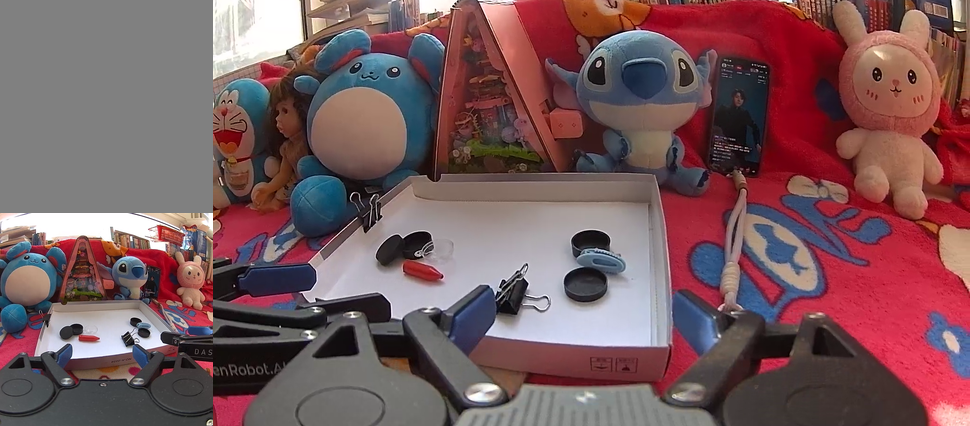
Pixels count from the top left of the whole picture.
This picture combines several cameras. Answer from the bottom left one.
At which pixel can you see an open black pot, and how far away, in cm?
(76, 329), 28.3 cm

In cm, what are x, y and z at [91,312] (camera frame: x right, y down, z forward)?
(-4.6, -2.0, 38.1)

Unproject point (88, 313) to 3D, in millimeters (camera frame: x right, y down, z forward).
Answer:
(-55, -20, 377)

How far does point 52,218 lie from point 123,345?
758 mm

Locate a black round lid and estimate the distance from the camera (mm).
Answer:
[66, 332], 265 mm

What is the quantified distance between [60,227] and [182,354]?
0.770 meters

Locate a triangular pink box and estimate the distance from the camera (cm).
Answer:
(81, 270), 37.9 cm

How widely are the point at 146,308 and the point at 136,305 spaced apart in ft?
0.149

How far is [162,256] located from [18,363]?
2.111 ft

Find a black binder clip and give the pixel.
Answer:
(128, 338)

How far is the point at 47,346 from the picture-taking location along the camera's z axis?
230mm

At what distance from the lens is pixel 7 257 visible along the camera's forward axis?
0.802ft

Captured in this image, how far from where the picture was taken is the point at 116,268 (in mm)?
408

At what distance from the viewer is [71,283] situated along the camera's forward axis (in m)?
0.392

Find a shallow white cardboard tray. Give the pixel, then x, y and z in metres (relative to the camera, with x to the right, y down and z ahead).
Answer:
(104,357), at (-0.004, 0.061, 0.191)

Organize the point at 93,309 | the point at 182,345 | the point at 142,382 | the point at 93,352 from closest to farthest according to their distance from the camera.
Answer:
the point at 142,382 < the point at 182,345 < the point at 93,352 < the point at 93,309

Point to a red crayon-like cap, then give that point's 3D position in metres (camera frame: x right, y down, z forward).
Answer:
[88, 338], at (-0.038, 0.042, 0.262)

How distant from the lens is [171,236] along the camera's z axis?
49.0cm

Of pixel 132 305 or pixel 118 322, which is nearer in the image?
pixel 118 322

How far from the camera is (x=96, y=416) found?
37 millimetres

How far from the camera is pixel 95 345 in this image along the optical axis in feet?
0.847

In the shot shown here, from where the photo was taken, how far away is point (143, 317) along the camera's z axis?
14.90 inches

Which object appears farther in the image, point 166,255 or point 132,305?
point 166,255
